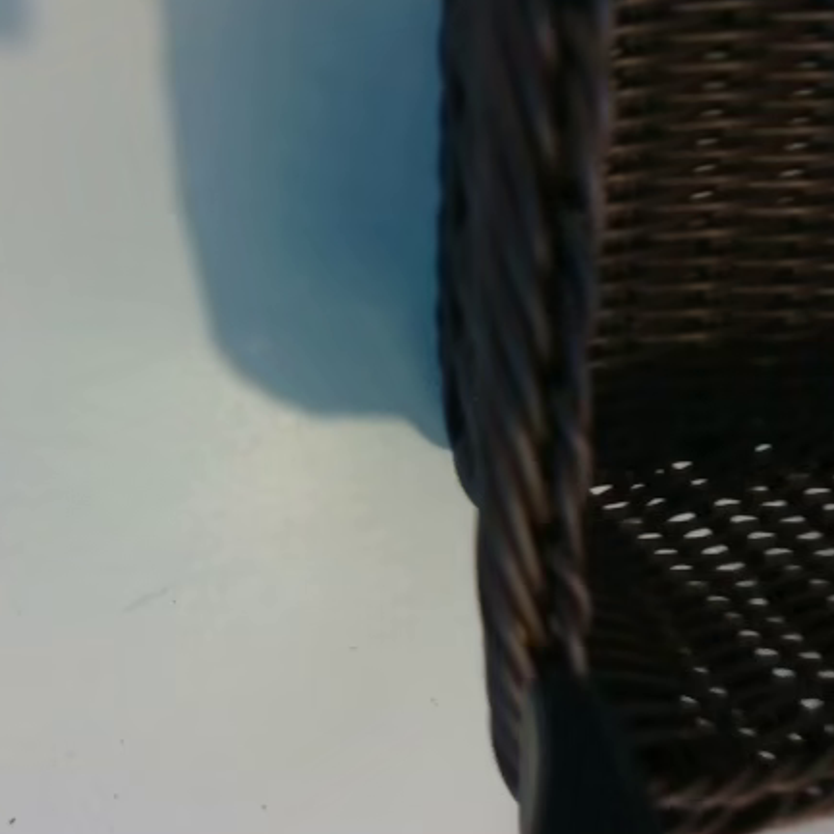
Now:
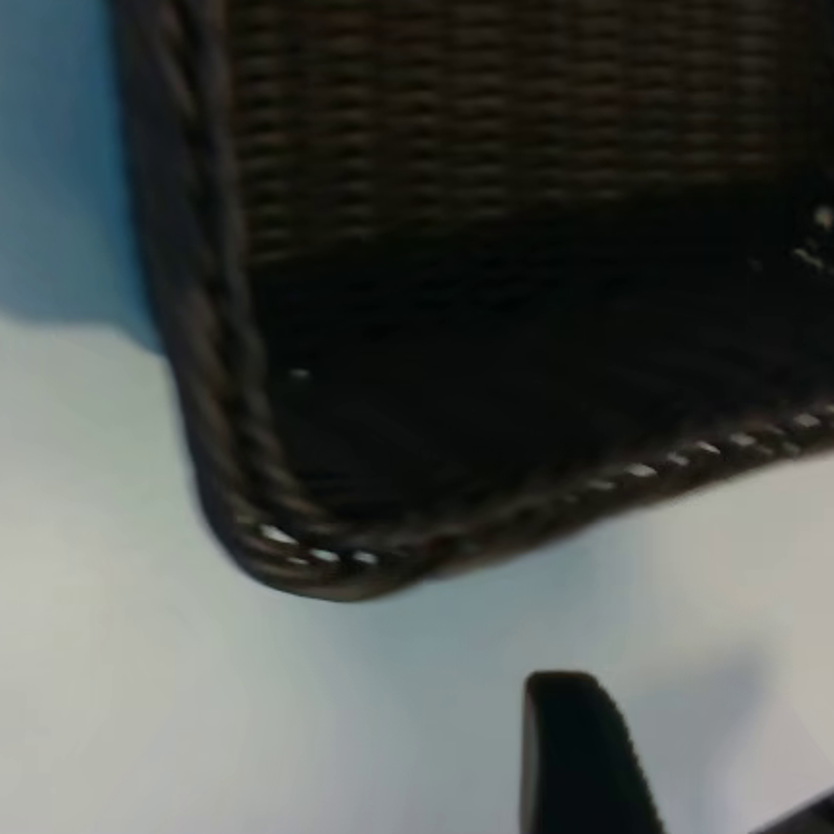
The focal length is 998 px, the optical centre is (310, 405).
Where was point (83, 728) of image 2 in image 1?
out of view
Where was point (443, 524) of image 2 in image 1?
moved
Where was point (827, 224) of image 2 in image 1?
out of view
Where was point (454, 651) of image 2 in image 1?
out of view
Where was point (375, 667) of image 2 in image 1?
out of view
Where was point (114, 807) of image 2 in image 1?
out of view
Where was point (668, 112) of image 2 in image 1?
out of view
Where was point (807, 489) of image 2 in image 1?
out of view
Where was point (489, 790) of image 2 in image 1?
out of view
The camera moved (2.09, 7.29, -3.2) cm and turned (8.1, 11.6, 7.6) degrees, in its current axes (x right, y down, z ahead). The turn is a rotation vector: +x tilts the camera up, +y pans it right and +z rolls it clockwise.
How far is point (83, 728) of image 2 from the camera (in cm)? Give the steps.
Same point in image 1: out of view, so can't triangulate
Depth by eye ≈ 20.6 cm
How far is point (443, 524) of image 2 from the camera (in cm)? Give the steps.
Same point in image 1: it moved, so can't triangulate
Depth by eye ≈ 15.7 cm
